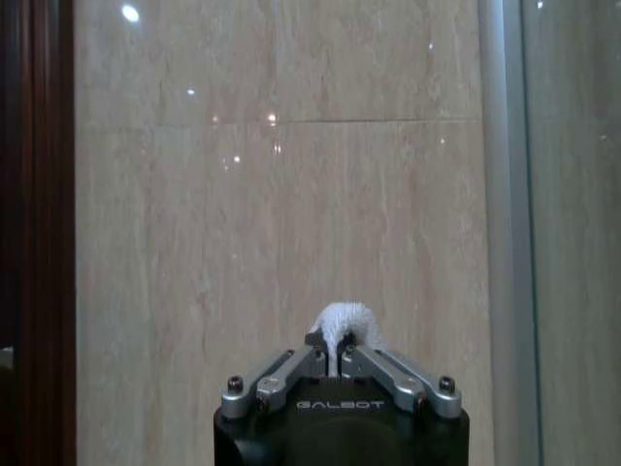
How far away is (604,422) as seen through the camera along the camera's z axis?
0.367m

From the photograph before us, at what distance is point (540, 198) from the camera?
1.207ft

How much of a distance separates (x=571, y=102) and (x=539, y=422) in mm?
287

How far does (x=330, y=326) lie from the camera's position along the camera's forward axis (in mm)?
194

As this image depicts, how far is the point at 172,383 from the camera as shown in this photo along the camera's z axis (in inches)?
14.97

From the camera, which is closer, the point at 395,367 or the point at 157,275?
the point at 395,367

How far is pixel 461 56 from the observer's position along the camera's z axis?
1.337 feet

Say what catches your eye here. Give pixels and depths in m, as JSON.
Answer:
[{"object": "cloth", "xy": [339, 318], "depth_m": 0.197}]

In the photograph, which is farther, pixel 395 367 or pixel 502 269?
pixel 502 269

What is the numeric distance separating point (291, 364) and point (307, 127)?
289mm

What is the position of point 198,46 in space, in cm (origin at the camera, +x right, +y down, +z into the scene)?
(-15.1, -18.2, 40.6)

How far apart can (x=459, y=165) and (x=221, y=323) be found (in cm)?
33.2

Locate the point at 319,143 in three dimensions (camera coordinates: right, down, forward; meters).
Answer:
(0.006, -0.087, 0.400)

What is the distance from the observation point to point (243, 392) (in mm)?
126

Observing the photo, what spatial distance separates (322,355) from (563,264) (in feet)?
1.123

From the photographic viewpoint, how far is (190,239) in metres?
0.391

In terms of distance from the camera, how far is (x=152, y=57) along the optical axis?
0.404 meters
